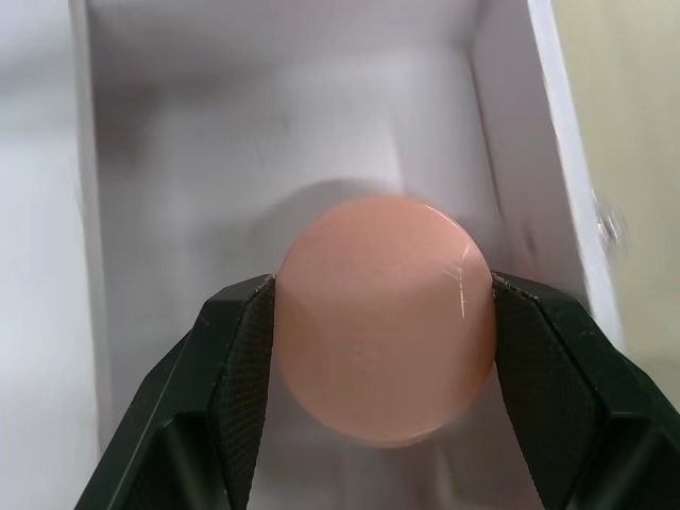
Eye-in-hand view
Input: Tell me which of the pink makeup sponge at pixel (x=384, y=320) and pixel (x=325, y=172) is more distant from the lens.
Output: Probably pixel (x=325, y=172).
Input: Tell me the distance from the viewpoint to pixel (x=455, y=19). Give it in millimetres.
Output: Close to 107 millimetres.
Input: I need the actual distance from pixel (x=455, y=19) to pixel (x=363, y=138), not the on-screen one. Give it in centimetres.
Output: 3.8 centimetres
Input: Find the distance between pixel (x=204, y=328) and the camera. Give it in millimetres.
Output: 69 millimetres.
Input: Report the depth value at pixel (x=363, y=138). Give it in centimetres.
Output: About 11.5 centimetres from the camera.
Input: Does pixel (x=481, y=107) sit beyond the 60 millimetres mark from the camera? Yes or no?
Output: Yes.
